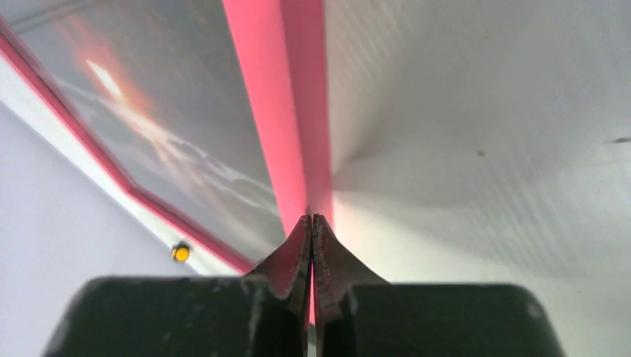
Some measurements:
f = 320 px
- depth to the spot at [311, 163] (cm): 13.1
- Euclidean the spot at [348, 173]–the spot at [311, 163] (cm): 1.8
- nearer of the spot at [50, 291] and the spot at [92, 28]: spot at [92, 28]
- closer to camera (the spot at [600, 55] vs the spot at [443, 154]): spot at [600, 55]
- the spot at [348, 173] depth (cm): 13.7
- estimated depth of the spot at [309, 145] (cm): 12.4
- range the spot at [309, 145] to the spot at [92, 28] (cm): 15.6
